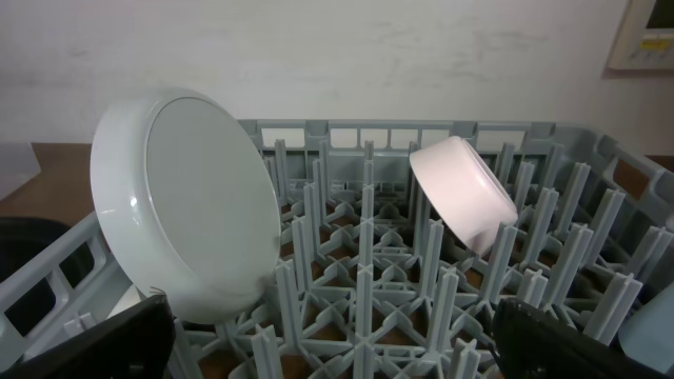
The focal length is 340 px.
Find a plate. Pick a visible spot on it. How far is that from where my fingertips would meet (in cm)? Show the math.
Where the fingertips would meet: pixel (333, 314), depth ≈ 9.5 cm
Plate: pixel (190, 205), depth ≈ 22.1 cm
Forward = object depth - fingertip depth = 22.1 - 9.5 = 12.6 cm
Right of the fingertips ≈ -9.3 cm
Down from the fingertips ≈ -2.4 cm
Straight-line distance = √(forward² + right² + down²) = √(12.6² + (-9.3)² + (-2.4)²) = 15.8 cm
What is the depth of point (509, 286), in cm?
31.0
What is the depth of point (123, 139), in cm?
19.4
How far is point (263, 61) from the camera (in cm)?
56.7
